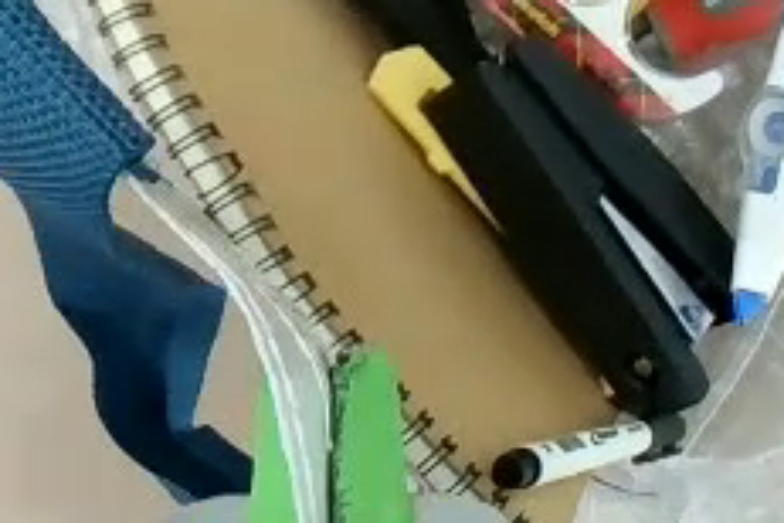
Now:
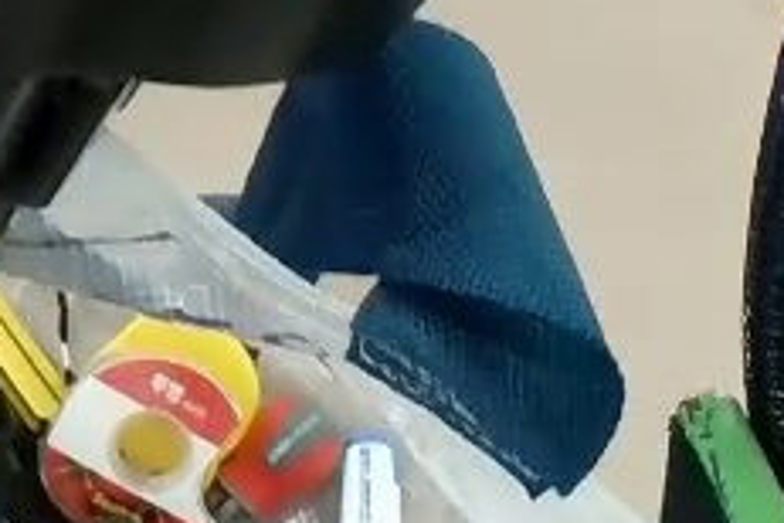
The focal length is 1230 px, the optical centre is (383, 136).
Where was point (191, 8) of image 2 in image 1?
out of view
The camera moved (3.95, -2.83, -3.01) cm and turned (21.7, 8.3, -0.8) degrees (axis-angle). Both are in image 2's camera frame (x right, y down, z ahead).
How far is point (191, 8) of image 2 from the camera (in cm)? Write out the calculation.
Same point in image 1: out of view, so can't triangulate
Depth ≈ 9.6 cm
